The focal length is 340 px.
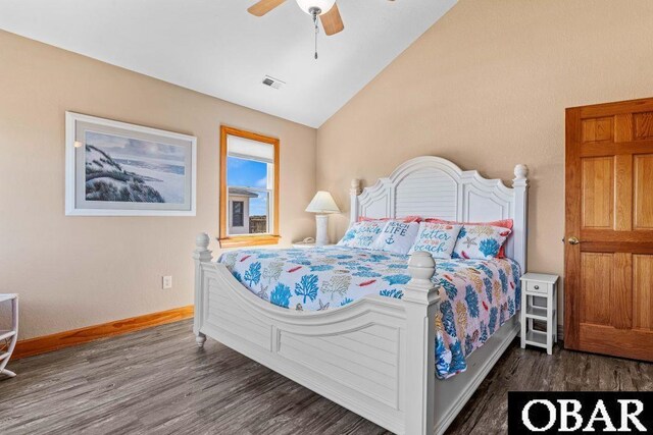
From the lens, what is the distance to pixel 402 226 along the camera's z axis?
3.33 metres

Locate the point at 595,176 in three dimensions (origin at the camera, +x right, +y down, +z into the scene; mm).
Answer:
(2127, -323, 2715)

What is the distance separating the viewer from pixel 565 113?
9.27 feet

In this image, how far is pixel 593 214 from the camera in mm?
2730

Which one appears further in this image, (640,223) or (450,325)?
(640,223)

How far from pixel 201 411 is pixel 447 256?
84.0 inches

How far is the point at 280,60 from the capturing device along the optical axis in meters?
3.55

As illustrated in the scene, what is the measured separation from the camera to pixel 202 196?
3.73 meters

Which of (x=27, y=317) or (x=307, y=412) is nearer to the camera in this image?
(x=307, y=412)

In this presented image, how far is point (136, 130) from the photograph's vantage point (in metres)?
3.19

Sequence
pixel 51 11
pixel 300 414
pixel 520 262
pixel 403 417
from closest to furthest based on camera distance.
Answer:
pixel 403 417
pixel 300 414
pixel 51 11
pixel 520 262

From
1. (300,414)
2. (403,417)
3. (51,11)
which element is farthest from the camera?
(51,11)

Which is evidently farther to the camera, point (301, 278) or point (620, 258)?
point (620, 258)

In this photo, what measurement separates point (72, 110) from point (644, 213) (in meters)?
4.57

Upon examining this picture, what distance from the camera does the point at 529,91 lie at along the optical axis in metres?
3.21

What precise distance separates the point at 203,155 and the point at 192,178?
0.30 m

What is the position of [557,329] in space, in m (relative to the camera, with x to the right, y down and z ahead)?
(2.06, 1.00, 3.05)

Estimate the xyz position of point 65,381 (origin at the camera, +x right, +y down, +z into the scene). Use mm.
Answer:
(-1732, 1091, 2279)

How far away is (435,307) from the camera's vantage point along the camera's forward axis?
5.11ft

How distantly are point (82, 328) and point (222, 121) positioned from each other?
243 cm

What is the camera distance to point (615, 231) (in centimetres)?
264

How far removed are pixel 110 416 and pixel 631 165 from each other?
3.85 m

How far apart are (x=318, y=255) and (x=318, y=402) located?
1117 millimetres
